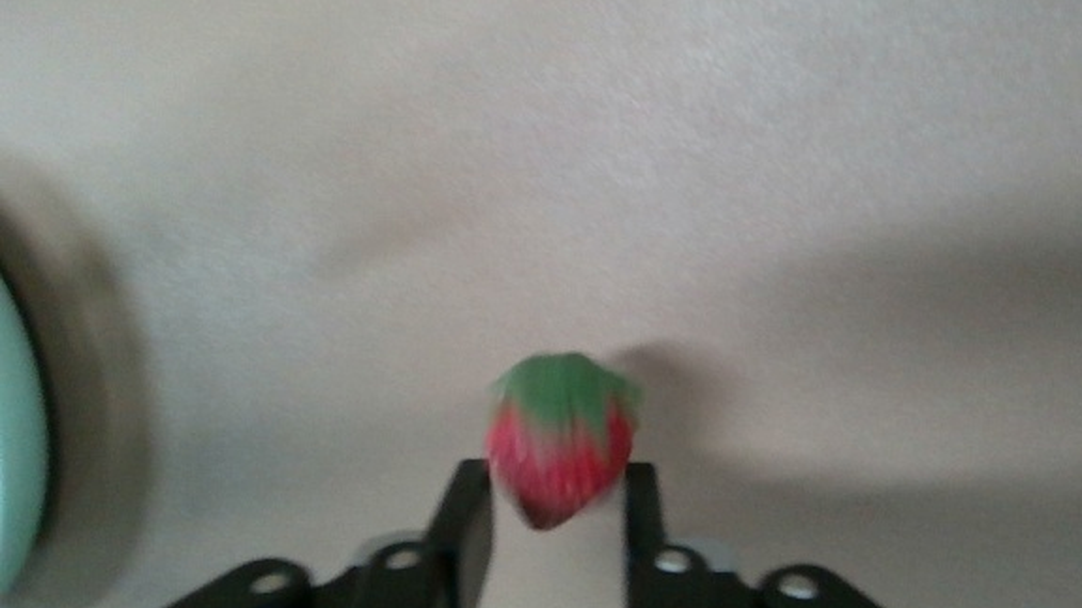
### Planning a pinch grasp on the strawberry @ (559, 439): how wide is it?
approximately 1.1 in

